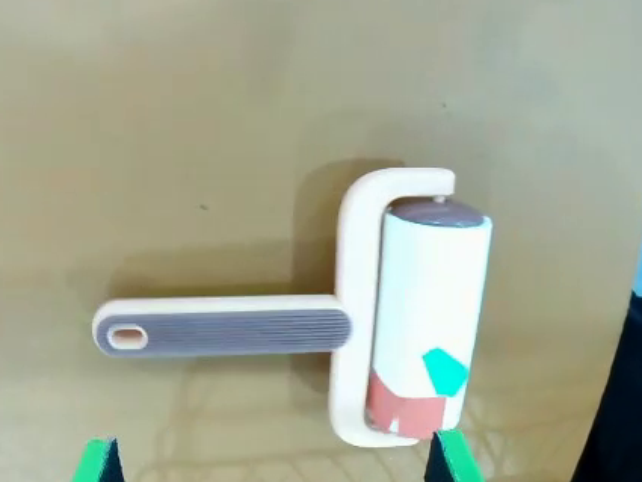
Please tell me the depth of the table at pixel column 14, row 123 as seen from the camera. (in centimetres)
Roughly 20.8 centimetres from the viewpoint.
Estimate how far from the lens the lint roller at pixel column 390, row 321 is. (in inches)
I'd say 9.4 inches.
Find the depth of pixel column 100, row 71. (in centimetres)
I'd say 21.1 centimetres.
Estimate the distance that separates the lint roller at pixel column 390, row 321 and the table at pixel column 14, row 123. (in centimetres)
18.6 centimetres or so.
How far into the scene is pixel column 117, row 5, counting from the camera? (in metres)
That's 0.205 metres.
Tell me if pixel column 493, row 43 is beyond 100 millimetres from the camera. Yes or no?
Yes.
